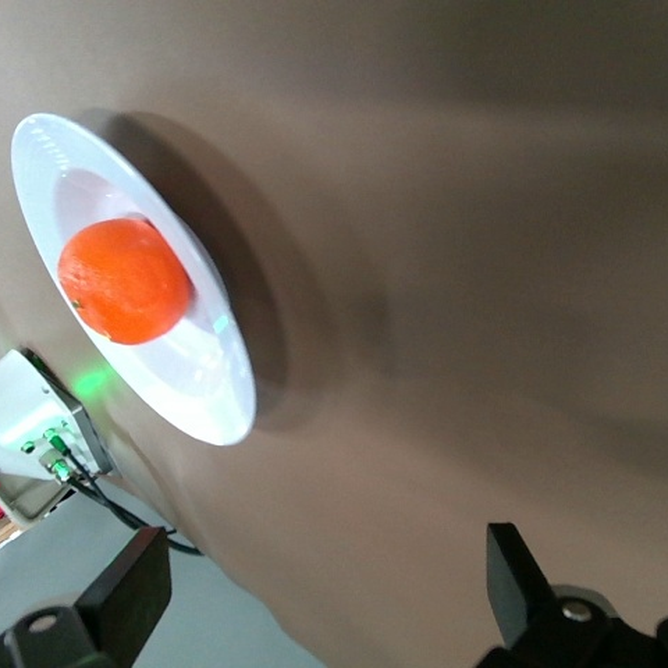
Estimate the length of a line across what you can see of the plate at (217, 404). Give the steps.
Physical span ≈ 20.4 cm
Edge pixels: (25, 118), (246, 434)
Apparent span = √((246 − 25)² + (434 − 118)²) = 386 px
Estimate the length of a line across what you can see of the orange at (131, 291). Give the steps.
Physical span ≈ 6.9 cm
Edge pixels: (88, 227), (161, 335)
Apparent span = √((161 − 88)² + (335 − 227)²) = 130 px
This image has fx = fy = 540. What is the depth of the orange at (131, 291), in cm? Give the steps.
Depth = focal length × physical span / apparent span = 540 × 6.9 / 130 = 28.7 cm
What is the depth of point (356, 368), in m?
0.274
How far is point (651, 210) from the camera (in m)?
0.148
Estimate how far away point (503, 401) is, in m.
0.221
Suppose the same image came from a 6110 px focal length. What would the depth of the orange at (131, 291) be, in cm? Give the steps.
Depth = focal length × physical span / apparent span = 6110 × 6.9 / 130 = 324.3 cm
